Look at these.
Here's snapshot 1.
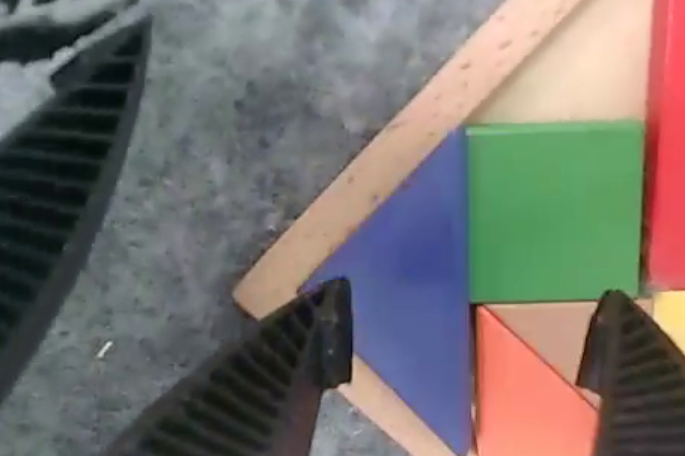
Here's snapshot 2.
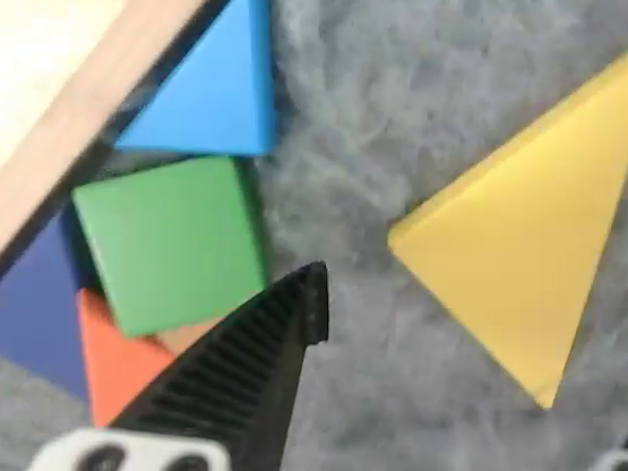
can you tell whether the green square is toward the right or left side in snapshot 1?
right
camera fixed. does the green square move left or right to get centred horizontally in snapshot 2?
right
